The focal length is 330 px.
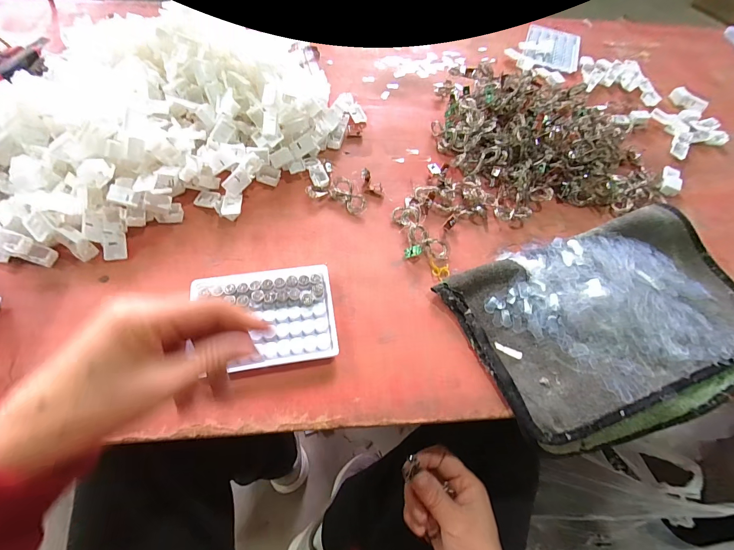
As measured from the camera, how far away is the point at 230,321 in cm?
20.6

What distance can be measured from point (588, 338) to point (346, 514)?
0.440 m

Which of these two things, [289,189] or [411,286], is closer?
[411,286]

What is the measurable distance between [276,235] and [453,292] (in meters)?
0.200

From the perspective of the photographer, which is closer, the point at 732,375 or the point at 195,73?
the point at 732,375

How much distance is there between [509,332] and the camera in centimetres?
31.6

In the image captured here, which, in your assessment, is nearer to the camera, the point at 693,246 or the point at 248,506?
the point at 693,246

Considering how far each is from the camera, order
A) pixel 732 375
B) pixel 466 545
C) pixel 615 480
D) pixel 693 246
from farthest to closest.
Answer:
1. pixel 615 480
2. pixel 693 246
3. pixel 732 375
4. pixel 466 545

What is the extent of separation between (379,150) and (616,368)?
0.357 m

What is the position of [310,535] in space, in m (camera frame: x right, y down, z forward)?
(-0.094, 0.437, 0.555)

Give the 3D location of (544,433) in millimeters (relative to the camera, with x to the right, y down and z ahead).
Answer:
(147, 132, 275)

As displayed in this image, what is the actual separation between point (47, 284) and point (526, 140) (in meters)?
0.542

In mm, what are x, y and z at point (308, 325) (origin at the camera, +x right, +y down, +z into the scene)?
(-54, 47, 307)

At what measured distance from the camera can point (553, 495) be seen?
0.560m

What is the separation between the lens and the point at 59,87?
36.9 cm

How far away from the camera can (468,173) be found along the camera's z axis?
42.5 cm

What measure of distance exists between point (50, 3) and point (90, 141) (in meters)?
0.493

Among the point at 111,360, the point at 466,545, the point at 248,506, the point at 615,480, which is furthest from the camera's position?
the point at 248,506

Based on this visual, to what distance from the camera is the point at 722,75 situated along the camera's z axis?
1.925ft

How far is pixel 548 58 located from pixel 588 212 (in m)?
0.338

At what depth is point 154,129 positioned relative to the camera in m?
0.357

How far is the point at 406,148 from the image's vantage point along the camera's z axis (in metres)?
0.448

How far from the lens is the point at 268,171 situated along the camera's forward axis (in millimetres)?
394
